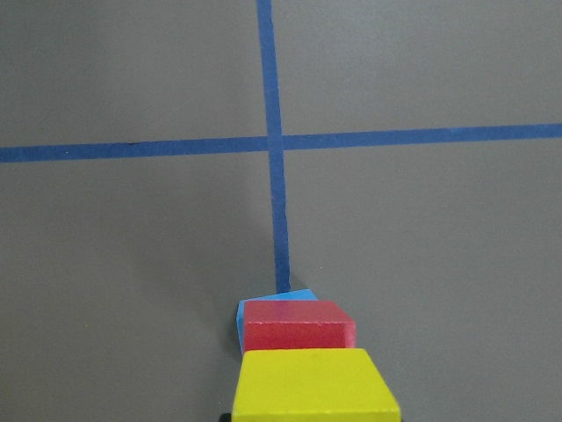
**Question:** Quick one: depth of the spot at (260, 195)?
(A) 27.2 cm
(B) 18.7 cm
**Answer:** A

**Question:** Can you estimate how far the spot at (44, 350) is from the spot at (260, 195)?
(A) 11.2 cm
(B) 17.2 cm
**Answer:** B

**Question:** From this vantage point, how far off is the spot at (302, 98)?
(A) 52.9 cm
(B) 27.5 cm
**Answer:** B

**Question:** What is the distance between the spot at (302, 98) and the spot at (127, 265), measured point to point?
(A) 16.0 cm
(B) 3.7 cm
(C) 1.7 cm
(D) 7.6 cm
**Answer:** A

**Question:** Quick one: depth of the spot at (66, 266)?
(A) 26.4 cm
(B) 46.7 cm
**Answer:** A

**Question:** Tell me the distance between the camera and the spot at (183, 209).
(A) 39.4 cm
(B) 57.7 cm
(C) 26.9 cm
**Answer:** C

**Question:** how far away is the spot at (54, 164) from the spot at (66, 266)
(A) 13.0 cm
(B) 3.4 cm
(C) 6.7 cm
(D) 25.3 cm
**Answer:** C

